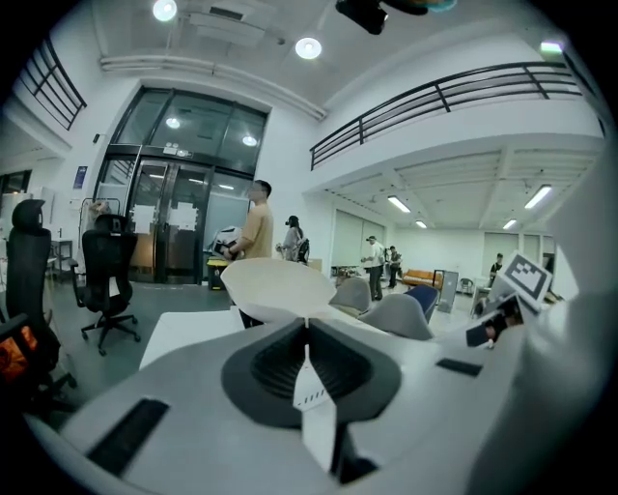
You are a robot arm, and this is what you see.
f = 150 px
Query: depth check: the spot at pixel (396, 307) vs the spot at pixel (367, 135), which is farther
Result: the spot at pixel (367, 135)
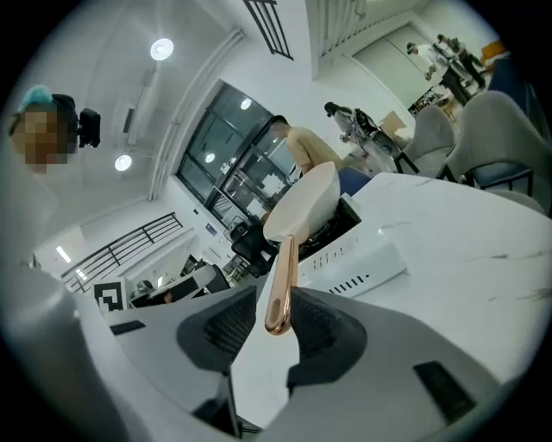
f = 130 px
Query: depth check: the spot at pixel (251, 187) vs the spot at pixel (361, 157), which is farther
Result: the spot at pixel (251, 187)
